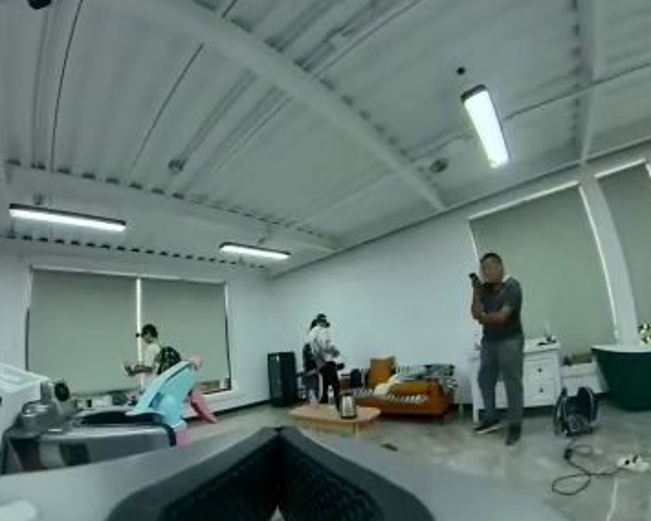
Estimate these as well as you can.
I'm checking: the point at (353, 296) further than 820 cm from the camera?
No.

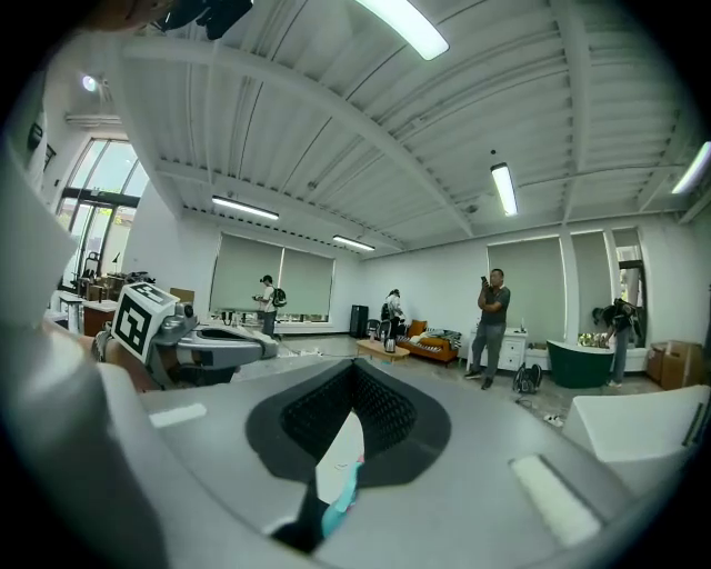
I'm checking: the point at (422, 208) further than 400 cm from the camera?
No.

